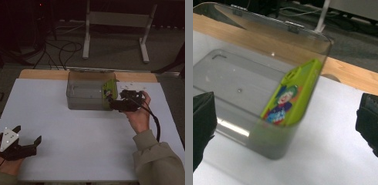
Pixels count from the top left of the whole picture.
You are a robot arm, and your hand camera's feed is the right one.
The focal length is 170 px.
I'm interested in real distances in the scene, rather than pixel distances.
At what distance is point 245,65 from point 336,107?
0.190 meters

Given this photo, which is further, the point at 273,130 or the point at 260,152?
the point at 260,152

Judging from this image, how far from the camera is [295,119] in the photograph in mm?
179

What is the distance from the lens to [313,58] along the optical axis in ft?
0.889

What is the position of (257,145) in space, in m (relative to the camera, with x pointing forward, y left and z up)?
(0.203, 0.035, -0.066)

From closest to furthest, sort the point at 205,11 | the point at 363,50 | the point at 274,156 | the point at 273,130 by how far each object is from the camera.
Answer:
the point at 273,130 < the point at 274,156 < the point at 205,11 < the point at 363,50

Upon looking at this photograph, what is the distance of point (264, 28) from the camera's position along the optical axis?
0.285m

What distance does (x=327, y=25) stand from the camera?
5.934ft

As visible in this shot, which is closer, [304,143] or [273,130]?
[273,130]

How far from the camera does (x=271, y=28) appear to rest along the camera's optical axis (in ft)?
0.920

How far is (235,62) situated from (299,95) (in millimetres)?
178

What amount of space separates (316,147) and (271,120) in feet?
0.259

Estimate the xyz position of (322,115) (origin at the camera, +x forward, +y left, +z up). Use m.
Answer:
(0.280, -0.059, -0.038)

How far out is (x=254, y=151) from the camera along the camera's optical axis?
22.2 cm

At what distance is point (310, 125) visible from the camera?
0.871 ft

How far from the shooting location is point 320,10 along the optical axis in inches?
76.81

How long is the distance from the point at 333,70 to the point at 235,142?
0.266 m
